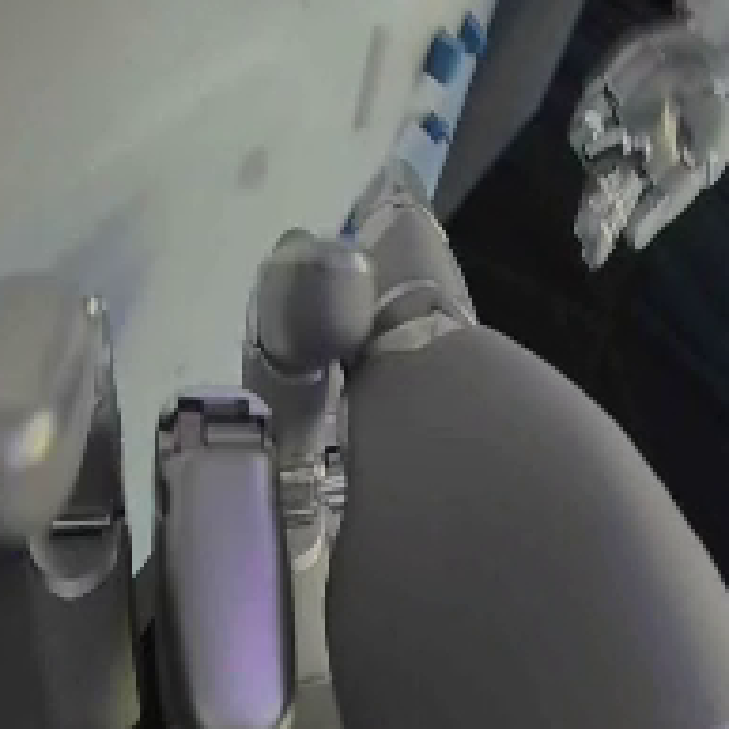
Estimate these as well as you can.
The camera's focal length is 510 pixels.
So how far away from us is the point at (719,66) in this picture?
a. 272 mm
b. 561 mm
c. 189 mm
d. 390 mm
a
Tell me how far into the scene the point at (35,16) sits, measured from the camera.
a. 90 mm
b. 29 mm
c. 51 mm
a
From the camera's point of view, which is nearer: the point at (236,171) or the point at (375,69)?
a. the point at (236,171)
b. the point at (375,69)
a
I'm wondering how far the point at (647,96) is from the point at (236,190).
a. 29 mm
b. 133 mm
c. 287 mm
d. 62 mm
c
